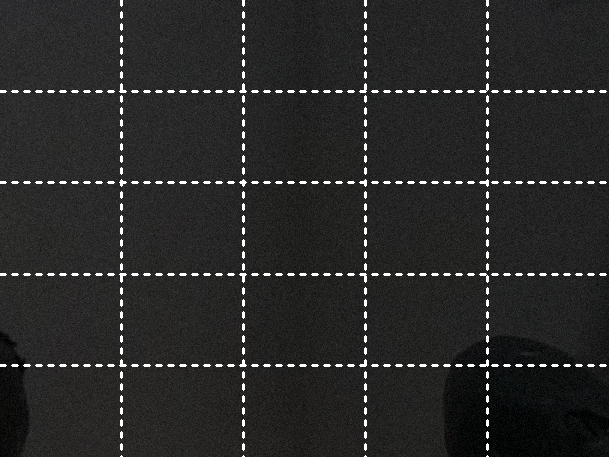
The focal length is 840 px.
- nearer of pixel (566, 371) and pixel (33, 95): Pixel (566, 371).
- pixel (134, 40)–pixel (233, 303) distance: 10.2 in.
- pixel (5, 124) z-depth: 25.9 in.
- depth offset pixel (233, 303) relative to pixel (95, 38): 5.5 in.
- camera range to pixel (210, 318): 30.6 in.
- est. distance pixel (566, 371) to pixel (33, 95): 24.5 in.
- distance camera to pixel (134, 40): 25.0 in.
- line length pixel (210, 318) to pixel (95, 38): 10.9 in.
